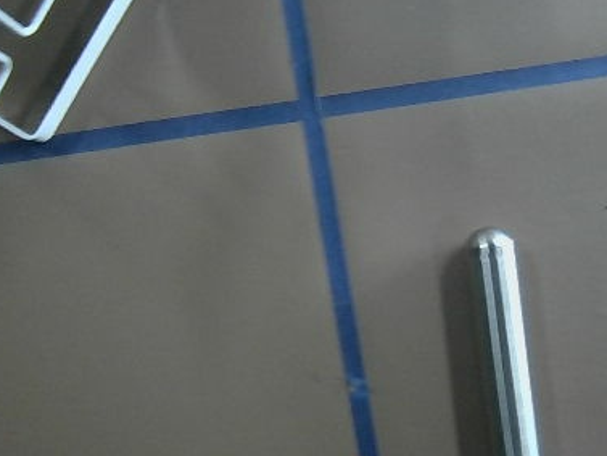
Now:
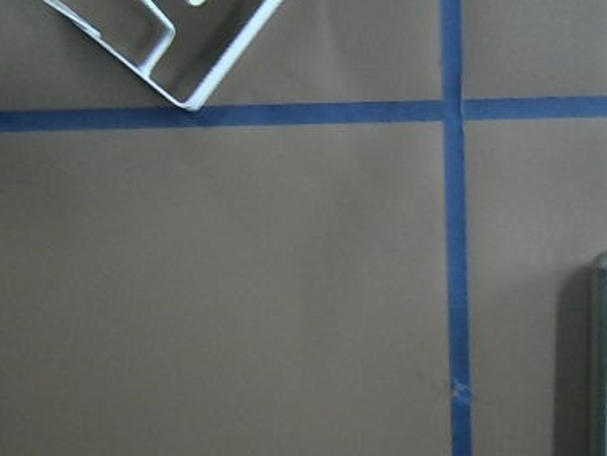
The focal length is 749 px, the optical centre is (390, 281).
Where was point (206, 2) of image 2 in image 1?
[40, 30]
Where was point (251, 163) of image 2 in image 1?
[113, 187]
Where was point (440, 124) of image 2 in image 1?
[299, 124]
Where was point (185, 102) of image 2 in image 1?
[35, 133]
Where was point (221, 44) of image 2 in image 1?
[64, 70]
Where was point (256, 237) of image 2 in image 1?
[129, 261]
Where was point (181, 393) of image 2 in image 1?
[74, 428]
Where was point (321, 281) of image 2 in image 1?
[201, 296]
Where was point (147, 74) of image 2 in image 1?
out of view
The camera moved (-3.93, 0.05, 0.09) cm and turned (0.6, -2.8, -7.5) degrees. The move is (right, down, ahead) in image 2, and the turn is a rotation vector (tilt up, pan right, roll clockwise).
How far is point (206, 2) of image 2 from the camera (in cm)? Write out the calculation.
Match in image 1: (40, 30)
Lens distortion: small
Corrected for the turn = (40, 30) rotated by (-0.6, 2.8, 7.5) degrees = (119, 4)
Shift in x = 119 - 206 = -87 px
Pixels from centre = 119 - 390 = -271 px
Depth = (focal length * move right - pixels from centre * move ahead) / shift = (749 * (-3.93) - (-271) * 0.09) / (-87) = (-2943.57 - (-24.39)) / (-87) = -2919.18 / (-87) = 33.6 cm
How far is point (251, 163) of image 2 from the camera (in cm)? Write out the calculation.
Match in image 1: (113, 187)
Lens distortion: small
Corrected for the turn = (113, 187) rotated by (-0.6, 2.8, 7.5) degrees = (168, 164)
Shift in x = 168 - 251 = -83 px
Pixels from centre = 168 - 390 = -222 px
Depth = (focal length * move right - pixels from centre * move ahead) / shift = (749 * (-3.93) - (-222) * 0.09) / (-83) = (-2943.57 - (-19.98)) / (-83) = -2923.59 / (-83) = 35.2 cm
